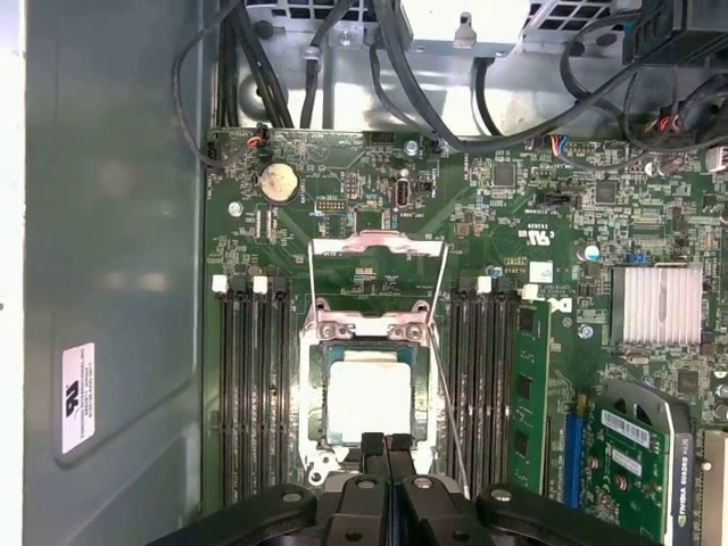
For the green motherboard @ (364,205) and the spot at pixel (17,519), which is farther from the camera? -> The green motherboard @ (364,205)
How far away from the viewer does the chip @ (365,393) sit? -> 0.240 m
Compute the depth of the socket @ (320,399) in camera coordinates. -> 0.246 m
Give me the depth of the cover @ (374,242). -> 0.242 m
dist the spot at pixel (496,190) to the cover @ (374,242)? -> 0.074 m
